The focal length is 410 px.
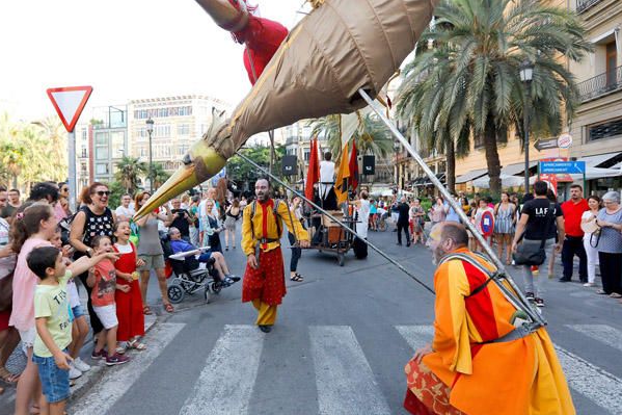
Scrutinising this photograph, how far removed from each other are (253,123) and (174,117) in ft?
222

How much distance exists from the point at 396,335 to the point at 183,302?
3.59 meters

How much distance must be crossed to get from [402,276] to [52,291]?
7408 millimetres

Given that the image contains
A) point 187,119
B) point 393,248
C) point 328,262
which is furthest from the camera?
point 187,119

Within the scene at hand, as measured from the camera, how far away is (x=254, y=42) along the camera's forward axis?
3.75m

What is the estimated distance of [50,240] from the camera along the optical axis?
3.26 m

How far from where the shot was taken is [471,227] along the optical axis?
109 inches

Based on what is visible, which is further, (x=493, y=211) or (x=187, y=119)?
(x=187, y=119)

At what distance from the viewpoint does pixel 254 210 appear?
17.9 ft

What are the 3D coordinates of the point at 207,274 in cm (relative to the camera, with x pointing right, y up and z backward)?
(-182, -116, -705)

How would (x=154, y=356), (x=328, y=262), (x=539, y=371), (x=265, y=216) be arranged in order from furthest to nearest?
(x=328, y=262) → (x=265, y=216) → (x=154, y=356) → (x=539, y=371)

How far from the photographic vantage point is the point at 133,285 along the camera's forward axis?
4.48 meters

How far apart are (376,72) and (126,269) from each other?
325cm

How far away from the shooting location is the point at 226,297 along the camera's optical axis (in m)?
7.11

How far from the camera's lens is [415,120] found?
18.6 metres

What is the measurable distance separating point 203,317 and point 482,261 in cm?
431

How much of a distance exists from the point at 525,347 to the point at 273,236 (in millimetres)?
3551

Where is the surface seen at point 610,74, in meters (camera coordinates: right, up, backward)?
(13.76, 6.16, -20.50)

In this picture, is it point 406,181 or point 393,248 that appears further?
point 406,181

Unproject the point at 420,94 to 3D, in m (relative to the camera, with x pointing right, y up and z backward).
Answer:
(4.57, 4.81, -18.05)

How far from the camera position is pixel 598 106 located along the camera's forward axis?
20.9 metres

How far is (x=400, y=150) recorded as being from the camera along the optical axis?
53050mm

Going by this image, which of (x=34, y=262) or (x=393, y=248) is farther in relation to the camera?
(x=393, y=248)
